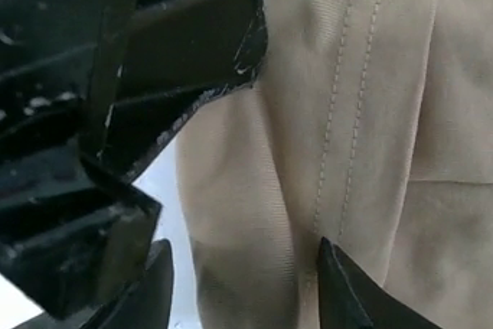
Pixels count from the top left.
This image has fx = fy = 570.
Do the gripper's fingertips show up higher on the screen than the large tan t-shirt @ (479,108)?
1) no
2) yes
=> 1
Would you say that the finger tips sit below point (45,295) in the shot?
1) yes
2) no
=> 2
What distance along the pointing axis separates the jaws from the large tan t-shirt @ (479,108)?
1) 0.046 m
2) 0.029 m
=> 2
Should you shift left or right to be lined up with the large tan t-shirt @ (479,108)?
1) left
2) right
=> 2
